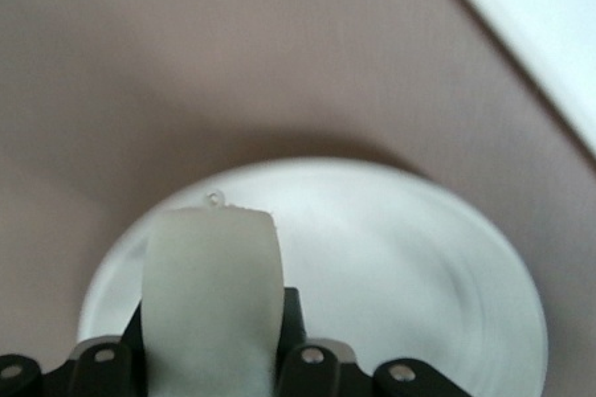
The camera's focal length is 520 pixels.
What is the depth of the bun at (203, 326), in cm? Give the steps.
Real span ≈ 3.3 cm
Opposite edges: (142, 326), (280, 326)
Apparent span = 280 − 142 = 138 px
Depth = focal length × real span ÷ apparent span = 520 × 3.3 ÷ 138 = 12.4 cm
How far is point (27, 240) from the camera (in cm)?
23.2
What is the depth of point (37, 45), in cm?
20.4
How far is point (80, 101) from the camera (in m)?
0.21
